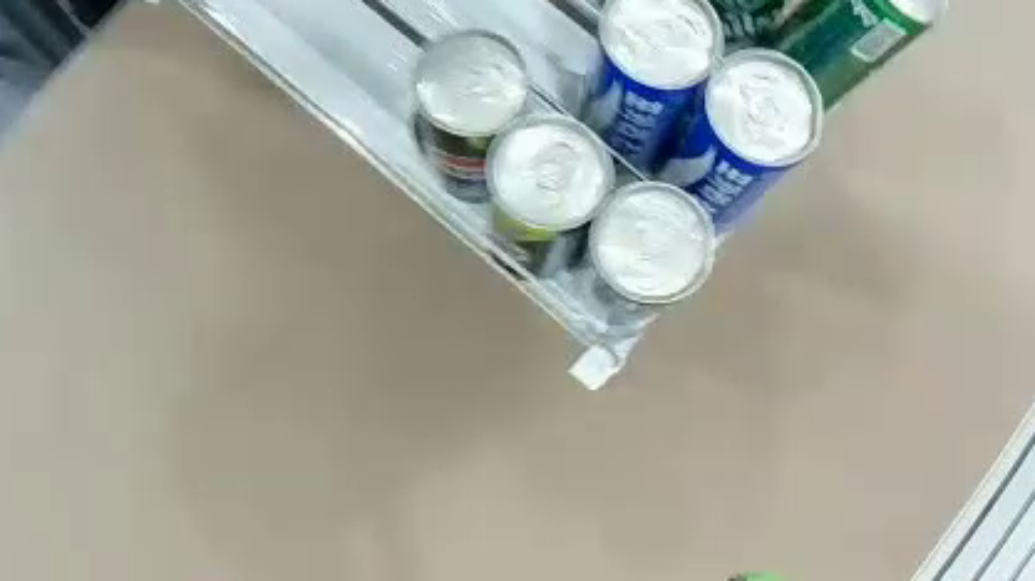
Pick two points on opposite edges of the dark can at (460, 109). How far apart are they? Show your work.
True size ≈ 4.1 cm
Edge pixels: (414, 90), (501, 126)
Size in pixels = sqrt((501 - 414)^2 + (126 - 90)^2) = 94 px
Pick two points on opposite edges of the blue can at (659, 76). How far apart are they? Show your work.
True size ≈ 4.6 cm
Edge pixels: (600, 48), (699, 95)
Size in pixels = sqrt((699 - 600)^2 + (95 - 48)^2) = 110 px
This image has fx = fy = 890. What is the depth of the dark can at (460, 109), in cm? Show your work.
Depth = focal length * true size / size in pixels = 890 * 4.1 / 94 = 38.8 cm
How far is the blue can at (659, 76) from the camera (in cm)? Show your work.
Depth = focal length * true size / size in pixels = 890 * 4.6 / 110 = 37.2 cm
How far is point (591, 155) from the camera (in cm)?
37.4
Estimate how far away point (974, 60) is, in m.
0.508
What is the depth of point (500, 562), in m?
0.480
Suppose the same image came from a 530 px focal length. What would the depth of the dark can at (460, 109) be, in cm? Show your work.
Depth = focal length * true size / size in pixels = 530 * 4.1 / 94 = 23.1 cm
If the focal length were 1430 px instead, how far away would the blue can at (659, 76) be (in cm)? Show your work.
Depth = focal length * true size / size in pixels = 1430 * 4.6 / 110 = 59.8 cm
